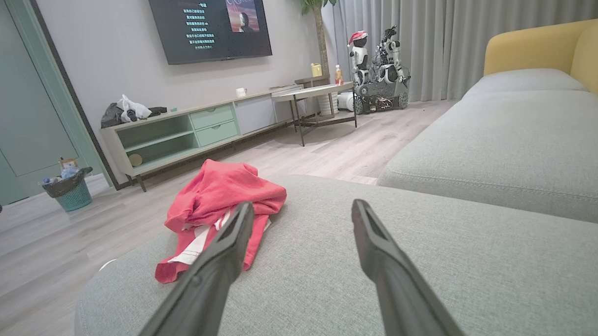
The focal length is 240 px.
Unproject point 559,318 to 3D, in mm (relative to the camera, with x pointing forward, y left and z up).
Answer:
(165, -200, -114)

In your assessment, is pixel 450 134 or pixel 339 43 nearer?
pixel 450 134

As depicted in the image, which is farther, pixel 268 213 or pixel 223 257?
pixel 268 213

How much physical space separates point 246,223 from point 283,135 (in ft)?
9.158

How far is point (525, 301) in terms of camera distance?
18.4 centimetres

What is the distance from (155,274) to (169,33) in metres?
2.355

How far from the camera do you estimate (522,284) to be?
0.654 ft

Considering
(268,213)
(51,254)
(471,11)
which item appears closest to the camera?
(268,213)

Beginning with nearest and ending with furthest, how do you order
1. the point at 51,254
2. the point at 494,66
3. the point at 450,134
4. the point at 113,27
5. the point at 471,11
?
1. the point at 450,134
2. the point at 51,254
3. the point at 113,27
4. the point at 494,66
5. the point at 471,11

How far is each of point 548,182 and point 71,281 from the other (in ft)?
5.123

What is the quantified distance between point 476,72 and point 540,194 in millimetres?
3280

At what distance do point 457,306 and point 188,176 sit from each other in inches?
82.72

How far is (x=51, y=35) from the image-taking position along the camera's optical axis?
1.569 metres

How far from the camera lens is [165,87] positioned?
2136mm

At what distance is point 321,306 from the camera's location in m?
0.222

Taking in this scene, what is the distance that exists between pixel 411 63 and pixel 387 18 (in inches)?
26.63

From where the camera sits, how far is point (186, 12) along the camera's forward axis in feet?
7.153

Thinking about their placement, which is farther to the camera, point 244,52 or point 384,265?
point 244,52

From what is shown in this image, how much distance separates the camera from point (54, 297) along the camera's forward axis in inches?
34.00

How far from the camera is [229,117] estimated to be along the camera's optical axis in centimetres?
231.0

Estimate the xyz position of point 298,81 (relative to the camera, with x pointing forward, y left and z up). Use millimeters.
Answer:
(3114, 7, 1072)

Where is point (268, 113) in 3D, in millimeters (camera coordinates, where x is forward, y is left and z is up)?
(2632, 324, 571)

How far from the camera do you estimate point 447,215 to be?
329 mm
